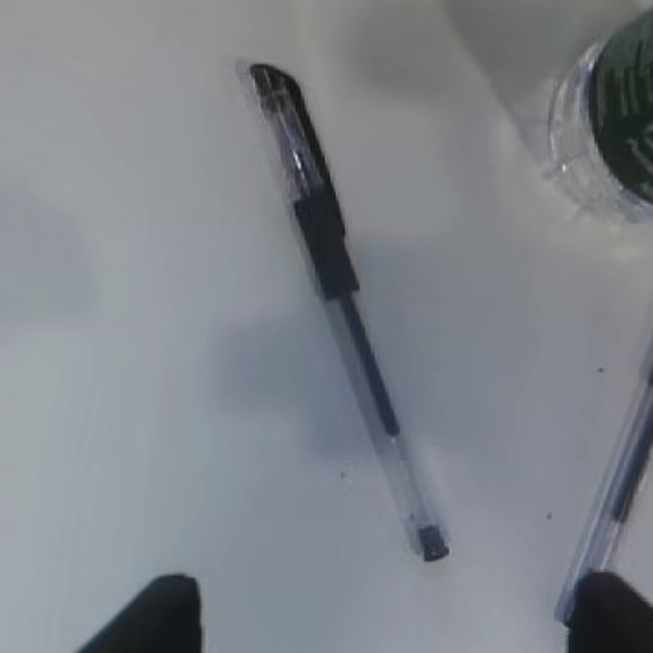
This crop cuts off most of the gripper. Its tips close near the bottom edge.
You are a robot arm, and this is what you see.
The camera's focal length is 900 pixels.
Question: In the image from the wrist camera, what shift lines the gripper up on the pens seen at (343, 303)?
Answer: 1.1 centimetres to the left, 0.4 centimetres up

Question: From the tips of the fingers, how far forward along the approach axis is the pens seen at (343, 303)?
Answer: 15.7 centimetres

